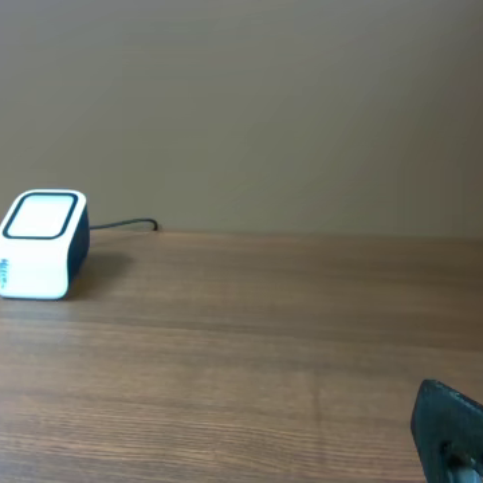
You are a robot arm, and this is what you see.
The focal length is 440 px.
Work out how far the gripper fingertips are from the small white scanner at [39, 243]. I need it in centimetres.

41.5 cm

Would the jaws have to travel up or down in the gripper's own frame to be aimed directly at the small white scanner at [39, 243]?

down

